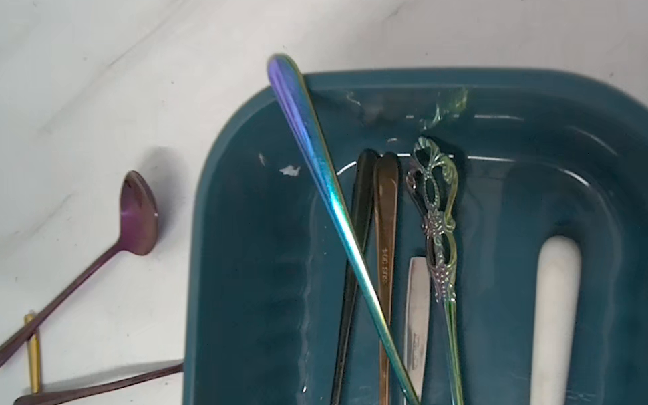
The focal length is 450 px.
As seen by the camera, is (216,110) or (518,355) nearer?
(518,355)

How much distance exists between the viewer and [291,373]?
0.720 feet

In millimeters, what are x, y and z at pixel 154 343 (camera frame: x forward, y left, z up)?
(278, 96, -78)

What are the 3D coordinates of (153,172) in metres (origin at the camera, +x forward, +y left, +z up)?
(0.281, 0.095, 0.015)

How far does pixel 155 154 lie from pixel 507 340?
8.45 inches

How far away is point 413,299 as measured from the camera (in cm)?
19.0

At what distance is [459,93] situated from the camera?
13.8 cm

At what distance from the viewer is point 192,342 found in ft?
0.58

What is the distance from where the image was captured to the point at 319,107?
170mm

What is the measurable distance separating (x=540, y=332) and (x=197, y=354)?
0.431ft

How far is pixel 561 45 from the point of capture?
6.64 inches

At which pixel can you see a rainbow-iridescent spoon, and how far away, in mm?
(353, 239), 158 mm

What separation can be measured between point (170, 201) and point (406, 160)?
145mm

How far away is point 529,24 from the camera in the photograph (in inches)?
6.90

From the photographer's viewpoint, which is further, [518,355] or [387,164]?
[387,164]

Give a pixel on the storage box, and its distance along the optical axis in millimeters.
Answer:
[244, 315], 193 millimeters

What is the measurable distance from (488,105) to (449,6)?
2.83 inches

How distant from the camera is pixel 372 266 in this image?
0.672 feet

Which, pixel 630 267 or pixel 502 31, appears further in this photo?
pixel 502 31
